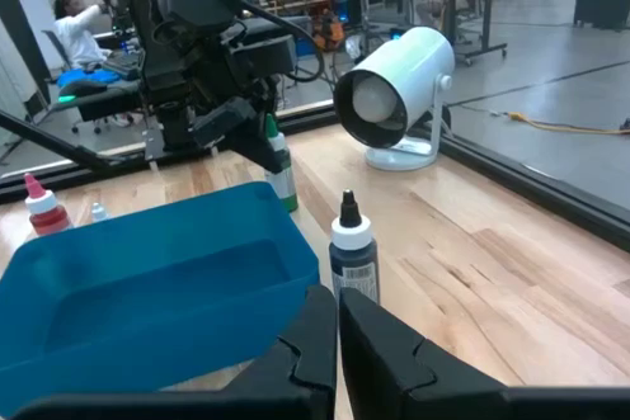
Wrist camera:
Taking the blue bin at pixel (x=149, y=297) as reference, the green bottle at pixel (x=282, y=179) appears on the right side in the photo.
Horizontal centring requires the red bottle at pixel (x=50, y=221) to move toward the right.
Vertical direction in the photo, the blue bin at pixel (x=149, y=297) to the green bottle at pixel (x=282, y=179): up.
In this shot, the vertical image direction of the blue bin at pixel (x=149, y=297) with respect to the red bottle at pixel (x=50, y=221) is down.
